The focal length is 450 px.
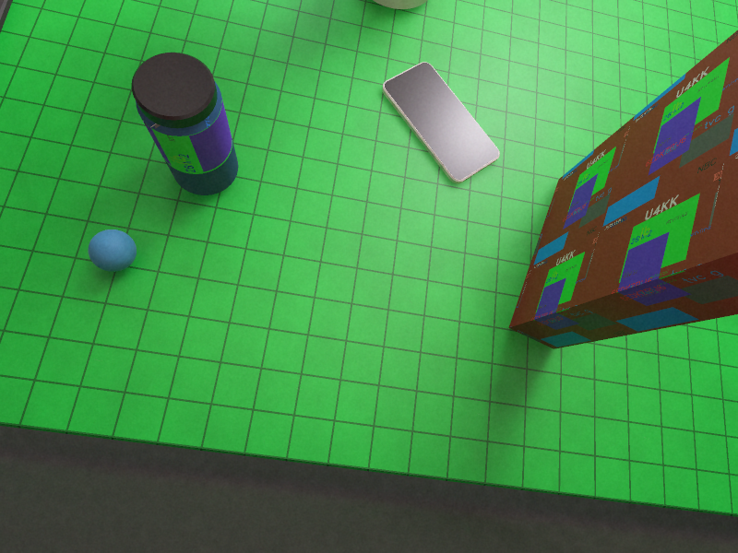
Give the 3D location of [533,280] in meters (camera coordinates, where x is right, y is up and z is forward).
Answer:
(0.175, -0.004, 0.480)

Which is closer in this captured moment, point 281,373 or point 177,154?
point 177,154

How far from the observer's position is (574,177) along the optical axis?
0.50m

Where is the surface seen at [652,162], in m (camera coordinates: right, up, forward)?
(0.223, 0.090, 0.356)

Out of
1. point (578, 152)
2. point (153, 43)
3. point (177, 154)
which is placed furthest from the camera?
point (578, 152)

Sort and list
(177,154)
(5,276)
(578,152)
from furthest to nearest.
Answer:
(578,152) → (5,276) → (177,154)

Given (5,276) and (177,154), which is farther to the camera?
(5,276)

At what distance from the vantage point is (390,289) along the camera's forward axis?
479 millimetres

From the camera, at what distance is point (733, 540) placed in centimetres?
47.5

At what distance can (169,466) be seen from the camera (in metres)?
0.45

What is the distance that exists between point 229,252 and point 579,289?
33.2cm

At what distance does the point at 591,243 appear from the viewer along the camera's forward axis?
39.2 centimetres

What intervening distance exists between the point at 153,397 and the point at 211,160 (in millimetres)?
225

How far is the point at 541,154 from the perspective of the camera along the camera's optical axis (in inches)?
21.79

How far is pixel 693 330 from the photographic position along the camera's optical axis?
1.716 ft

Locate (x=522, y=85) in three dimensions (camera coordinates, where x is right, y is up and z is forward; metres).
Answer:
(0.196, 0.244, 0.577)

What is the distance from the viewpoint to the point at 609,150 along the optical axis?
0.44m

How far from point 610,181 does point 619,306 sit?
0.441 feet

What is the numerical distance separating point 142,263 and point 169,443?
0.17 m

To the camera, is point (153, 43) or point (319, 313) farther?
point (153, 43)

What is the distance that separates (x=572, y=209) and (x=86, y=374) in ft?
1.63

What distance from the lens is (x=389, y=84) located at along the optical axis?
0.54 metres

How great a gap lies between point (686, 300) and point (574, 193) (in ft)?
0.70
